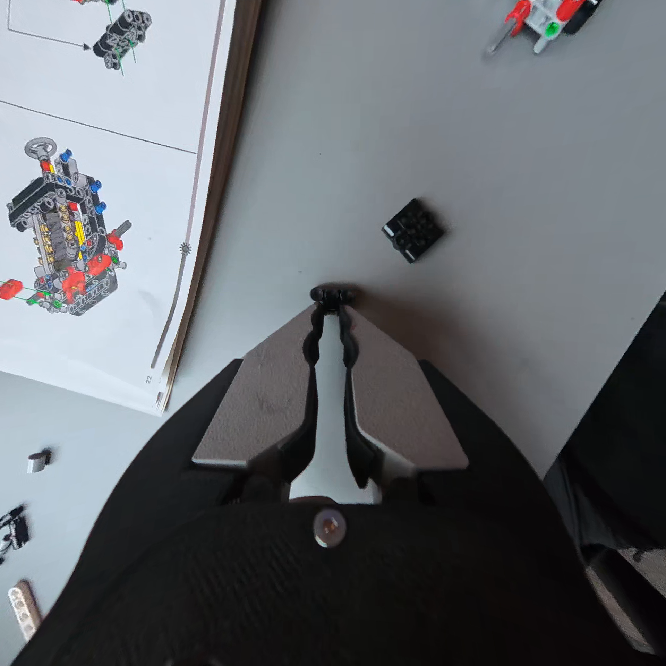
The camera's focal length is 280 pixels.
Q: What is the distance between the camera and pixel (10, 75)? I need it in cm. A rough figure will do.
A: It's roughly 13 cm from the lens.
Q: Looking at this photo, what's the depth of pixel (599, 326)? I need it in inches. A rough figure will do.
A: Pixel (599, 326) sits about 6 in away.
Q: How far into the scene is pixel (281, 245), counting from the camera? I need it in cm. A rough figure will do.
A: Pixel (281, 245) sits about 15 cm away.
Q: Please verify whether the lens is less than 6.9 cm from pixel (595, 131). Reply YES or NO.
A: NO
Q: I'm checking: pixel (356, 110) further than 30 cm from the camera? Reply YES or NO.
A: NO
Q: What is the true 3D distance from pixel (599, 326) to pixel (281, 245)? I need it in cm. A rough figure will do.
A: Just about 18 cm.
